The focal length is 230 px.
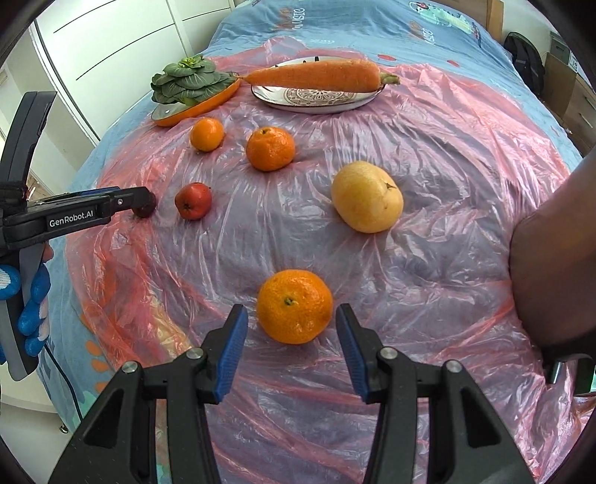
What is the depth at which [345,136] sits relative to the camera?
20.3 cm

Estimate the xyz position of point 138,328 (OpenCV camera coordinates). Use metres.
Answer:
(-0.124, 0.064, 0.147)

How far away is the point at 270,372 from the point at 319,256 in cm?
8.2

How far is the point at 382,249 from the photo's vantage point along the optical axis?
14.8cm

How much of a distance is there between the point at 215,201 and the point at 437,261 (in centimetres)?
18.5

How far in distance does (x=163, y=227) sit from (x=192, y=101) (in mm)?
257

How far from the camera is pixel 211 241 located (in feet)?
0.57

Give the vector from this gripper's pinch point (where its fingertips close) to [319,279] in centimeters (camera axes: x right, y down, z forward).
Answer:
(1.5, -1.9, 0.4)

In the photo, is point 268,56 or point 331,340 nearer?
point 331,340

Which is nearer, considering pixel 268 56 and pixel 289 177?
pixel 289 177

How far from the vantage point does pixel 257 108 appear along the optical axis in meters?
0.25

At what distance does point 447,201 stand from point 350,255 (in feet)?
0.32

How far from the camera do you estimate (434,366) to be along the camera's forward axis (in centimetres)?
6.8

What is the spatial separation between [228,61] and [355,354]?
1.799ft

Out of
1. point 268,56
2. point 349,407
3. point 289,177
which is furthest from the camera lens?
point 268,56

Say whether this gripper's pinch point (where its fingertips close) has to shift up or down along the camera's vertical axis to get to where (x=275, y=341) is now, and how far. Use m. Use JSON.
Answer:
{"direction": "down", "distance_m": 0.021}

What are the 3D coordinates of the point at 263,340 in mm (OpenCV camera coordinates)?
(-18, 57, 137)

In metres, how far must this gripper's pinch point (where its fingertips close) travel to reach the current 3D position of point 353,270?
0.05

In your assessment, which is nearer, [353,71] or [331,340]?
[331,340]

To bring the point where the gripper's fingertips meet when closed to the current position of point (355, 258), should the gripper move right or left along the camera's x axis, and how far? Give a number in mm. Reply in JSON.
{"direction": "right", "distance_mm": 41}

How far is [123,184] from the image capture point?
0.21m

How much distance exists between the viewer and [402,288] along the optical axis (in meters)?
0.13

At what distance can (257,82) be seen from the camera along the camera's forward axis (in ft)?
0.84

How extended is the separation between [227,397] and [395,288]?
0.13m

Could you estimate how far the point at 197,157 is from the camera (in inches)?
9.09

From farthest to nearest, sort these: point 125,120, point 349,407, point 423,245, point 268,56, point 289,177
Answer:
point 125,120
point 268,56
point 289,177
point 423,245
point 349,407

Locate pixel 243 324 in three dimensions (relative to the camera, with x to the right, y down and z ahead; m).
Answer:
(-0.025, 0.037, 0.109)
